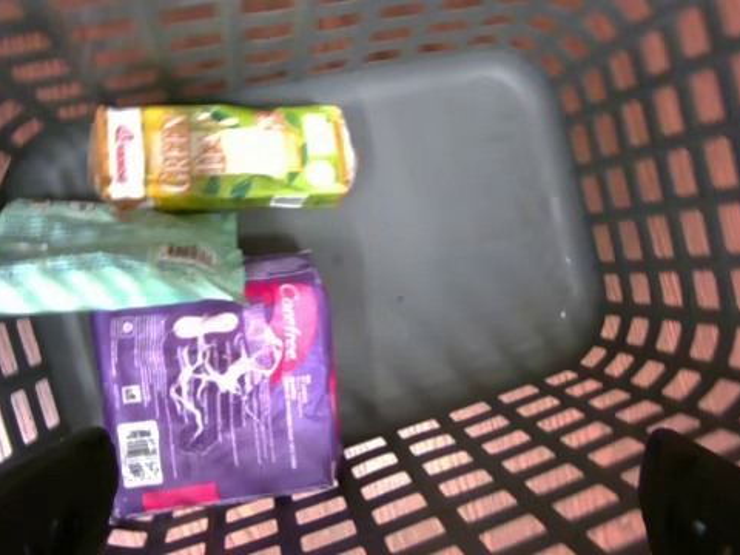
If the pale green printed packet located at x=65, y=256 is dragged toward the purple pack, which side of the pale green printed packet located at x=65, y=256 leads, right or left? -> Right.
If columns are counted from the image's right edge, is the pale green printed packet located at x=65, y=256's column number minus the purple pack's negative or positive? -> Positive.
